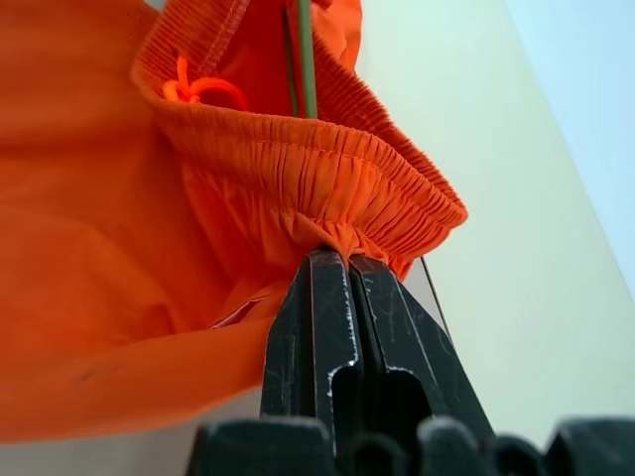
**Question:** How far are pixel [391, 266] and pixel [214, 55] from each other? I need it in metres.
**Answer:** 0.099 metres

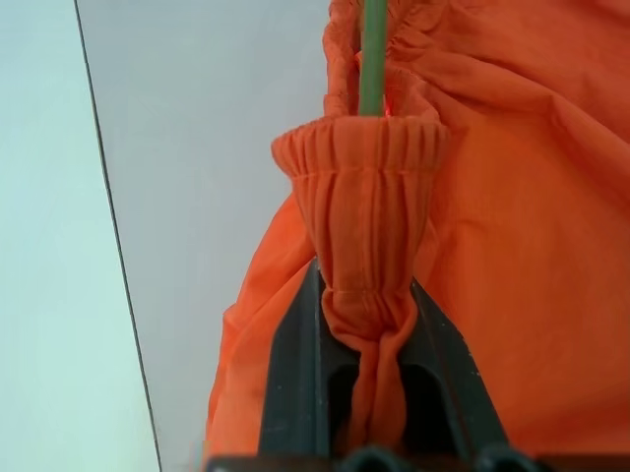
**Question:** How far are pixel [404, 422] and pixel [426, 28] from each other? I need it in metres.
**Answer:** 0.134 metres

